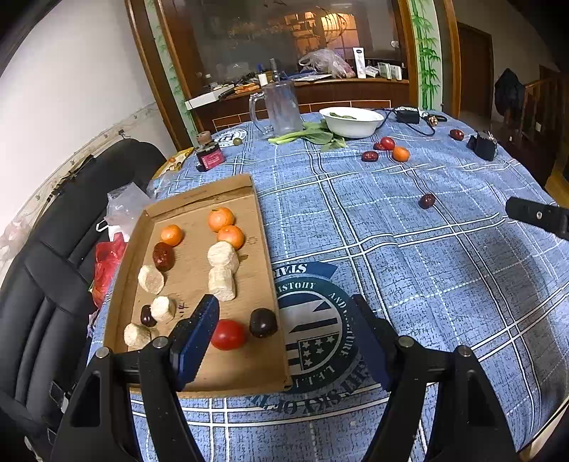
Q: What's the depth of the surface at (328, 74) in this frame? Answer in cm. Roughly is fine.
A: 82
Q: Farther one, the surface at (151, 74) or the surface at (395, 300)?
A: surface at (151, 74)
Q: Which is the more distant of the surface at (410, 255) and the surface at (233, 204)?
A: surface at (233, 204)
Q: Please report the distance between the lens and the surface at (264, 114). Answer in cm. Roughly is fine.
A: 100
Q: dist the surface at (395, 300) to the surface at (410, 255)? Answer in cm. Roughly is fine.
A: 6
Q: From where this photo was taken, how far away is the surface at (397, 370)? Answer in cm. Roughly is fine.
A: 6
